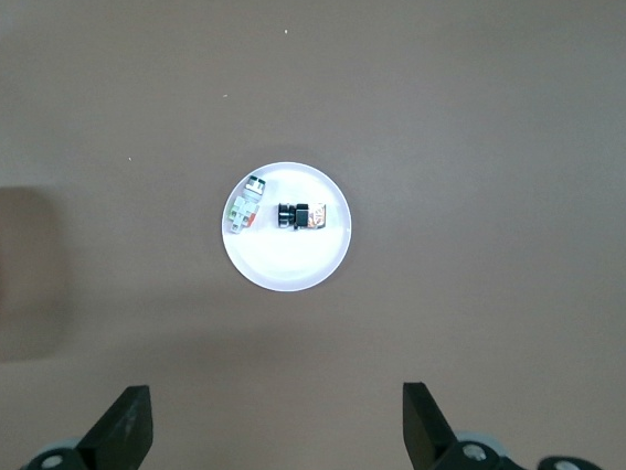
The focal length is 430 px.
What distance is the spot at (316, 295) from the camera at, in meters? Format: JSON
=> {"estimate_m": 0.63}
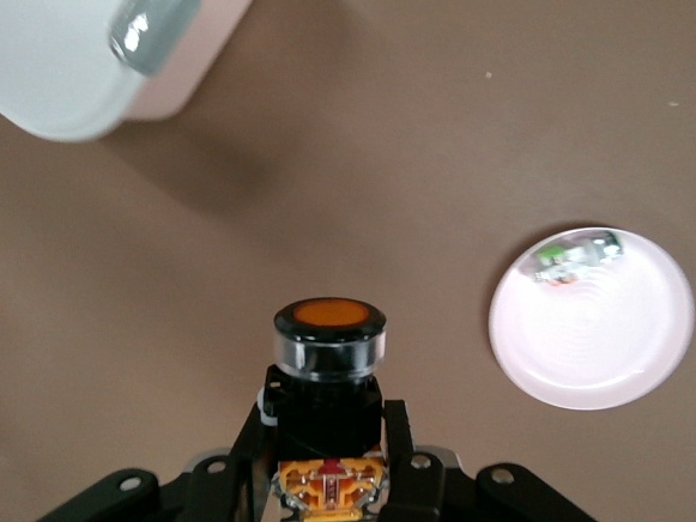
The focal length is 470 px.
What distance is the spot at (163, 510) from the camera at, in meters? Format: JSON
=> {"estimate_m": 0.11}
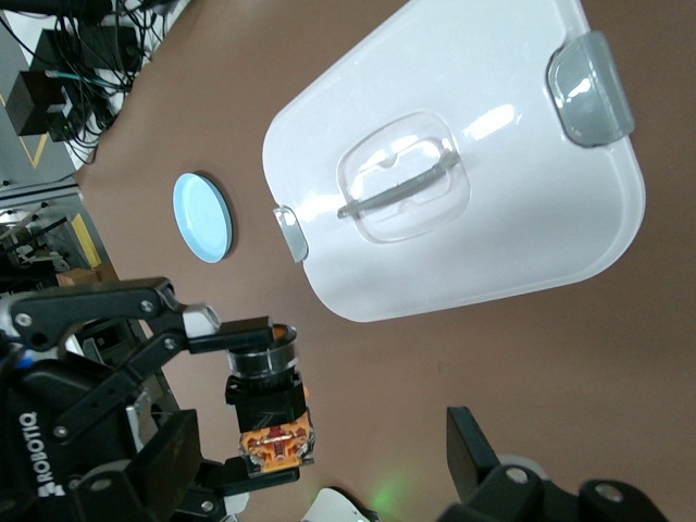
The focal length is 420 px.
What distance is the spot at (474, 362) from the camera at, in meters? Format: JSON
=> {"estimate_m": 0.56}
